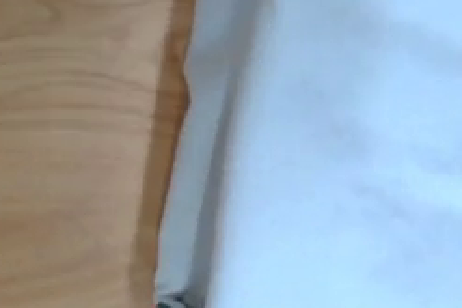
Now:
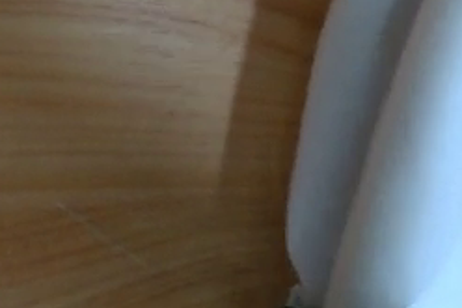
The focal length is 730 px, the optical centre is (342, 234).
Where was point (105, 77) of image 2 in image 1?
[76, 153]
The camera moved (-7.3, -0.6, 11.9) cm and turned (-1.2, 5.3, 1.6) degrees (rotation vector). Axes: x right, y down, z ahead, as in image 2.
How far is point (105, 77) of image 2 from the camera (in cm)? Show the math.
Match in image 1: (76, 153)
Lens distortion: small
With the camera's turn undone = (76, 153) rotated by (1.2, -5.3, -1.6) degrees = (-7, 143)
Disparity in x = -7 - 105 = -112 px
Pixels from centre = -7 - 342 = -349 px
Depth = (focal length * move right - pixels from centre * move ahead) / disparity = (730 * (-7.3) - (-349) * 11.9) / (-112) = (-5329 - (-4153.1)) / (-112) = -1175.9 / (-112) = 10.5 cm
